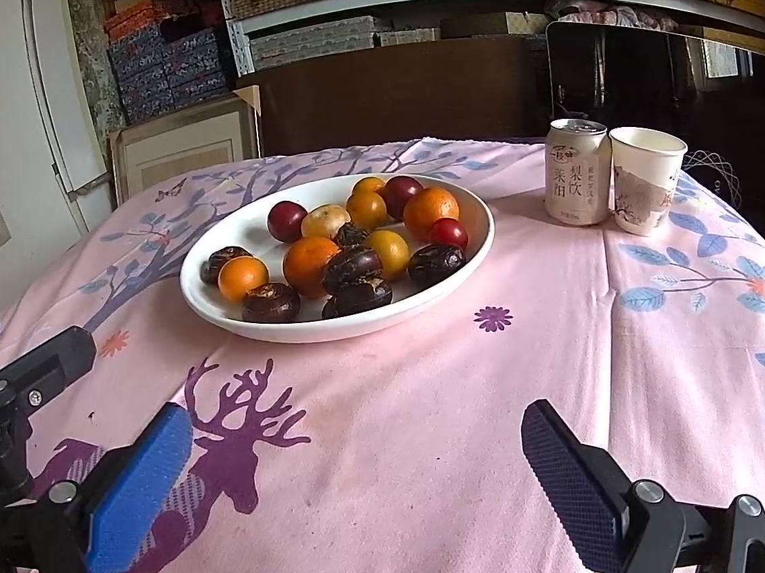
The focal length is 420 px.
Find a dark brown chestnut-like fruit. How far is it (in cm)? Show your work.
Pixel: (271, 302)
Edges: (242, 303), (300, 303)
Span in pixels = 300 - 242 = 58 px
Actual span ≈ 4.0 cm
Depth = focal length * actual span / span in pixels = 420 * 4.0 / 58 = 29.0 cm
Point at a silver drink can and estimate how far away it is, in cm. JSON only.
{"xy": [577, 145], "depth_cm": 30.2}
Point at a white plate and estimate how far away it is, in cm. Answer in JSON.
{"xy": [245, 227], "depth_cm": 40.2}
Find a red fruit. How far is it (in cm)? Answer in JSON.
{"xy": [286, 215], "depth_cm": 37.2}
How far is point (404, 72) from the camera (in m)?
1.046
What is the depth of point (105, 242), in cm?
50.0
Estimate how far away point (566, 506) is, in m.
0.078
